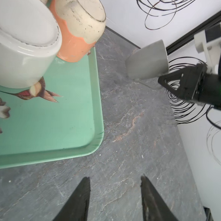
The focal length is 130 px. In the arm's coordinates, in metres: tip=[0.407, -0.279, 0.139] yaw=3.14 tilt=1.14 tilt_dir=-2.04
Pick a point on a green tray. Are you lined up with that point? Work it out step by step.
Green tray: pixel (61, 139)
Where the gripper would land if lowered straight down: (51, 180)
Gap right in the picture ≈ 0.002 m
Gap up in the picture ≈ 0.053 m
Picture right, in the arm's axes = (cos(yaw), sin(yaw)) = (cos(3.14), sin(3.14)) = (-1.000, 0.002)
Picture up, in the arm's axes = (-sin(yaw), cos(yaw)) = (-0.002, -1.000)
Move = gap right × picture right + gap up × picture up = 0.002 × (-1.000, 0.002) + 0.053 × (-0.002, -1.000) = (-0.002, -0.053) m
Target = tip + move = (0.407, -0.279) + (-0.002, -0.053) = (0.405, -0.332) m
Length of the move = √((-0.002)² + (-0.053)²) = 0.053 m
Lined up (within 0.02 m)? 0.053 ≥ 0.02, so no
